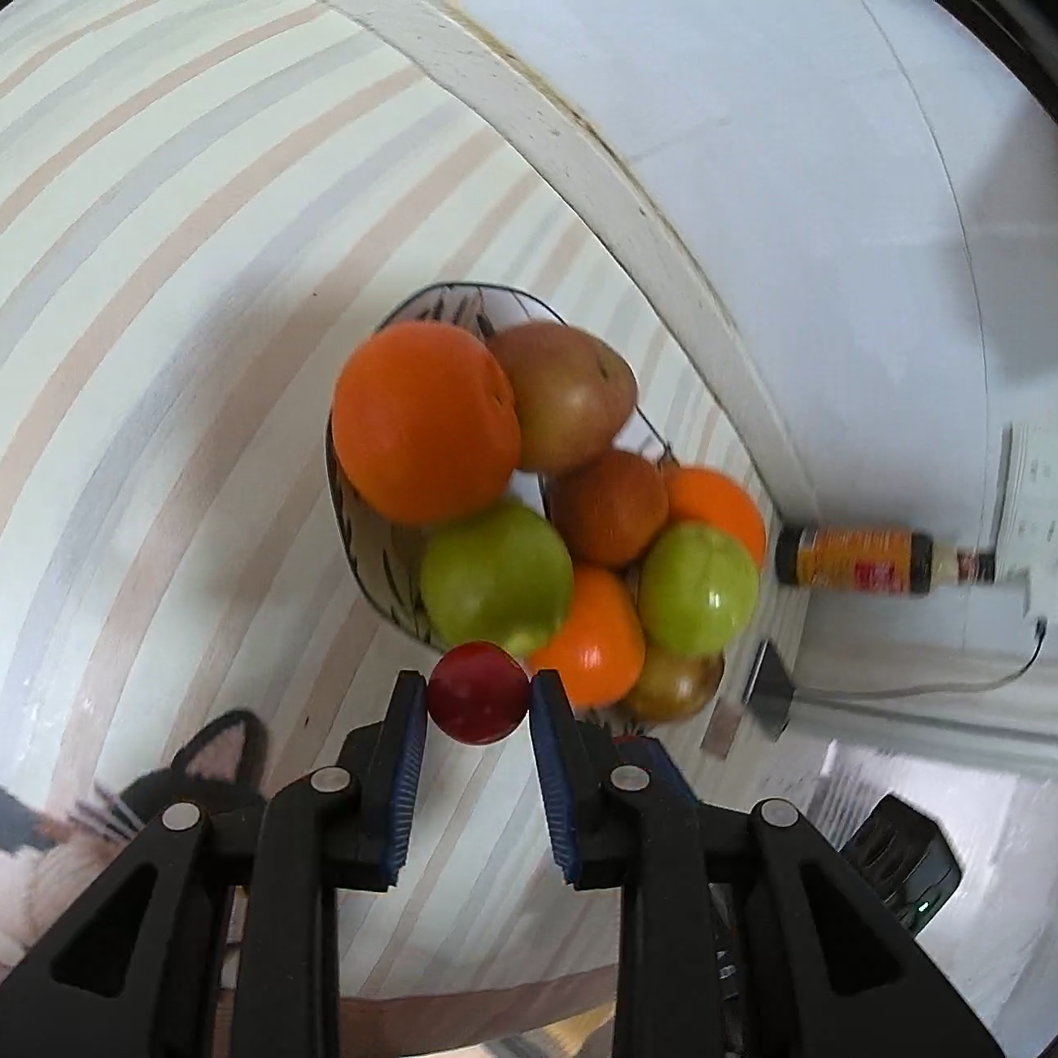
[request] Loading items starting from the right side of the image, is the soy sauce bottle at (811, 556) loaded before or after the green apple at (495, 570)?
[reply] before
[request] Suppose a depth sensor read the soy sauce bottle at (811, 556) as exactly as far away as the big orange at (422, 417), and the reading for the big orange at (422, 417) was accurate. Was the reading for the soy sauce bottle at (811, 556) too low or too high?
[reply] too low
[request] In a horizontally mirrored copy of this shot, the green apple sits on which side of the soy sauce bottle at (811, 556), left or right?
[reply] right
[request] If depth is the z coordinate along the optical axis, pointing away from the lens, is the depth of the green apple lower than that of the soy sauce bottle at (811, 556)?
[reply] yes
